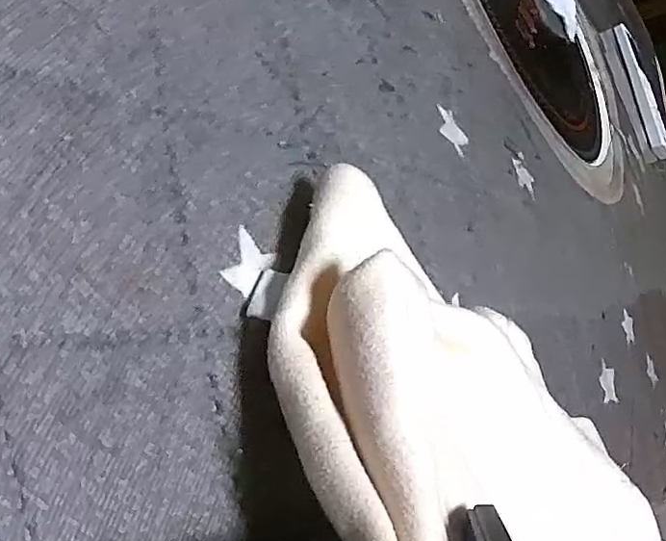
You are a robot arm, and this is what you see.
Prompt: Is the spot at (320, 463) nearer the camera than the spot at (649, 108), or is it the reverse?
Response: the spot at (320, 463)

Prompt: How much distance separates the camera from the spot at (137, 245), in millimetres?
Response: 149mm

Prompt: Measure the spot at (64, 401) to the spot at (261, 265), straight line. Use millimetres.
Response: 67mm

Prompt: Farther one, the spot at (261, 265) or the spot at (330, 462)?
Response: the spot at (261, 265)

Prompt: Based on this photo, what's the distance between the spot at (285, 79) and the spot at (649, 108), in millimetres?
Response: 603mm

